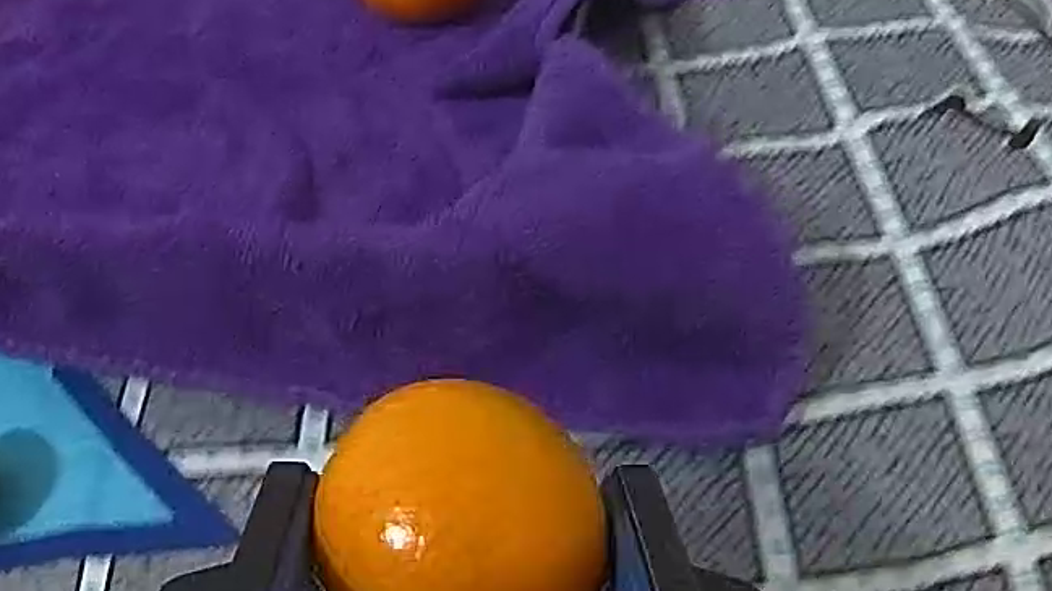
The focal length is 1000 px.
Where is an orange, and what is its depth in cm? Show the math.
Pixel: (462, 551)
Endpoints: (315, 525), (605, 525)
Apparent size = 605 - 315 = 290 px
Real size ≈ 3.1 cm
Distance from the camera = focal length * real size / apparent size = 1000 * 3.1 / 290 = 10.7 cm
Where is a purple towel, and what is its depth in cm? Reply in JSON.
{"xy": [166, 156], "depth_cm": 26.4}
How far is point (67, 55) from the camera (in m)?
0.313
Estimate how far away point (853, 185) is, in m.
0.221
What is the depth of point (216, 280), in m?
0.190
